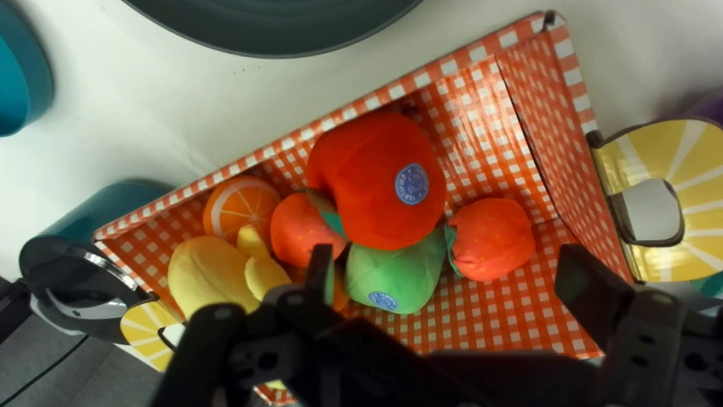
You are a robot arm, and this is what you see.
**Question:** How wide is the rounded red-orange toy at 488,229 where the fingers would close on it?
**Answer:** Close to 2.1 inches.

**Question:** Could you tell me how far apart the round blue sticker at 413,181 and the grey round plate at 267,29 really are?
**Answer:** 4.7 inches

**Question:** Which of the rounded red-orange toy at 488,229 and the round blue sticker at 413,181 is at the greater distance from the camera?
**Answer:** I think the rounded red-orange toy.

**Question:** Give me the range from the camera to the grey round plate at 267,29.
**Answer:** It's 9.2 inches away.

